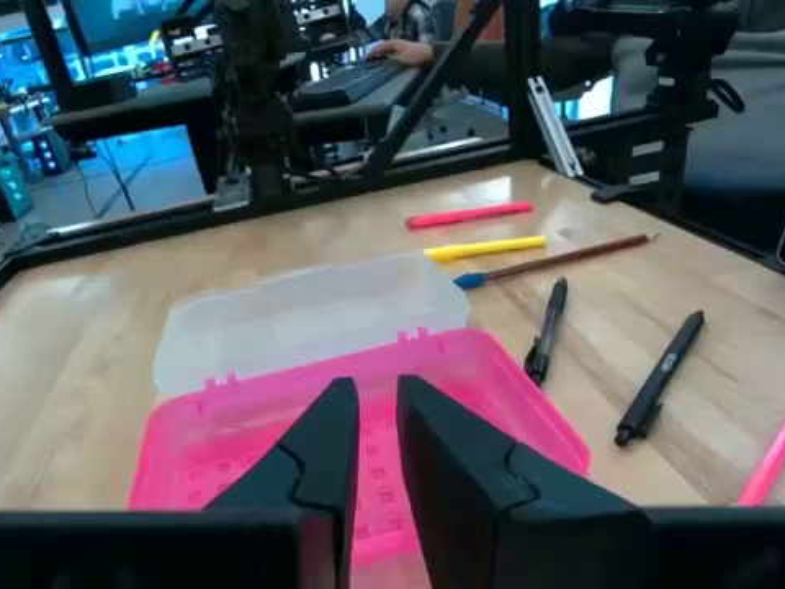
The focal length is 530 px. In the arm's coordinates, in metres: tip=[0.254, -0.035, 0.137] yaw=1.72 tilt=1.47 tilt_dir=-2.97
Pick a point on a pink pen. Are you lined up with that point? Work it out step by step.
Pink pen: at (764, 476)
Spot straight below the gripper: below the image
Offset right in the image ≈ 0.173 m
Offset up in the image ≈ 0.094 m
Image right, in the arm's axes = (cos(yaw), sin(yaw)) = (cos(1.72), sin(1.72)) = (-0.149, 0.989)
Image up, in the arm's axes = (-sin(yaw), cos(yaw)) = (-0.989, -0.149)
Move = offset right · image right + offset up · image up = 0.173 · (-0.149, 0.989) + 0.094 · (-0.989, -0.149) = (-0.119, 0.157) m
Target = tip + move = (0.254, -0.035) + (-0.119, 0.157) = (0.135, 0.122) m
Distance to move = √((-0.119)² + 0.157²) = 0.197 m
Lined up (within 0.02 m)? 0.197 ≥ 0.02, so no
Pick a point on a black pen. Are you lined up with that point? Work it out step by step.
Black pen: at (633, 427)
Spot straight below the gripper: below the image
Offset right in the image ≈ 0.132 m
Offset up in the image ≈ 0.132 m
Image right, in the arm's axes = (cos(yaw), sin(yaw)) = (cos(1.72), sin(1.72)) = (-0.149, 0.989)
Image up, in the arm's axes = (-sin(yaw), cos(yaw)) = (-0.989, -0.149)
Move = offset right · image right + offset up · image up = 0.132 · (-0.149, 0.989) + 0.132 · (-0.989, -0.149) = (-0.150, 0.111) m
Target = tip + move = (0.254, -0.035) + (-0.150, 0.111) = (0.104, 0.076) m
Distance to move = √((-0.150)² + 0.111²) = 0.187 m
Lined up (within 0.02 m)? 0.187 ≥ 0.02, so no
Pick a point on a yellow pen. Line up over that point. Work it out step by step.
Yellow pen: at (452, 252)
Spot straight below the gripper: below the image
Offset right in the image ≈ 0.091 m
Offset up in the image ≈ 0.392 m
Image right, in the arm's axes = (cos(yaw), sin(yaw)) = (cos(1.72), sin(1.72)) = (-0.149, 0.989)
Image up, in the arm's axes = (-sin(yaw), cos(yaw)) = (-0.989, -0.149)
Move = offset right · image right + offset up · image up = 0.091 · (-0.149, 0.989) + 0.392 · (-0.989, -0.149) = (-0.401, 0.032) m
Target = tip + move = (0.254, -0.035) + (-0.401, 0.032) = (-0.147, -0.003) m
Distance to move = √((-0.401)² + 0.032²) = 0.402 m
Lined up before moving (within 0.02 m)? 0.402 ≥ 0.02, so no
